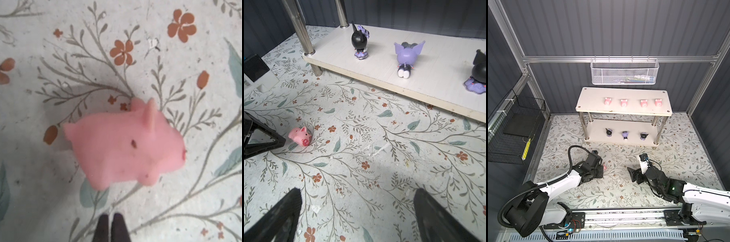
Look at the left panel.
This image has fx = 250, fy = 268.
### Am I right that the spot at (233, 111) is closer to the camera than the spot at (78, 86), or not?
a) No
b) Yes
a) No

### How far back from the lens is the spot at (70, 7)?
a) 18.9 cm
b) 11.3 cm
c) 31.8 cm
b) 11.3 cm

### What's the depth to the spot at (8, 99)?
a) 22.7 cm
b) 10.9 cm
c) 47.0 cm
b) 10.9 cm

